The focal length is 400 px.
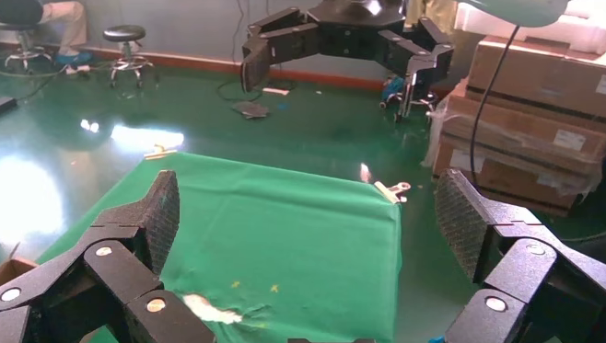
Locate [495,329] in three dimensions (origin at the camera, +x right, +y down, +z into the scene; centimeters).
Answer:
(3.8, 3.1, 8.1)

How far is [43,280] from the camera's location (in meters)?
0.095

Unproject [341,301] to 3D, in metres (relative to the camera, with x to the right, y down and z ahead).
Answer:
(0.061, 0.209, 0.653)

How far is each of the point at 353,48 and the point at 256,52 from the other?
119mm

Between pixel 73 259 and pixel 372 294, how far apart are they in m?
0.618

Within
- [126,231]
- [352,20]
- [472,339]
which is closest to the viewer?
[472,339]

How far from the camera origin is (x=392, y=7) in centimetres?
47.5

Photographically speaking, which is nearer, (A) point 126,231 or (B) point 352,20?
(A) point 126,231

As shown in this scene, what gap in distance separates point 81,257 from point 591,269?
13.1 centimetres

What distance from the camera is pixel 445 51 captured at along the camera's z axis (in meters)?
0.409

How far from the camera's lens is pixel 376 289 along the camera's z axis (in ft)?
2.222

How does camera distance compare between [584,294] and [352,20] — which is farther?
[352,20]

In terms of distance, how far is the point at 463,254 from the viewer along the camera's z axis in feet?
0.451

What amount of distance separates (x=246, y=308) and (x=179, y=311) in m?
0.578

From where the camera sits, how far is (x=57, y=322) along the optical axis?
0.094 meters

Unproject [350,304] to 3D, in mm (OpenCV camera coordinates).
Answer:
(75, 213, 648)

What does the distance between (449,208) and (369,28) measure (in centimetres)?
34.4

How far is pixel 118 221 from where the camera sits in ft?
0.390

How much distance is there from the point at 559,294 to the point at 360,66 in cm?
379.1

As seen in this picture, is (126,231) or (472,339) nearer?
(472,339)

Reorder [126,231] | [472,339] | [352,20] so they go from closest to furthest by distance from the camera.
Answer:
[472,339] < [126,231] < [352,20]

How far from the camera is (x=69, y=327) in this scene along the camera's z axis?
9.8cm

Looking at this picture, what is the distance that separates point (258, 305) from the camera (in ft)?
2.079
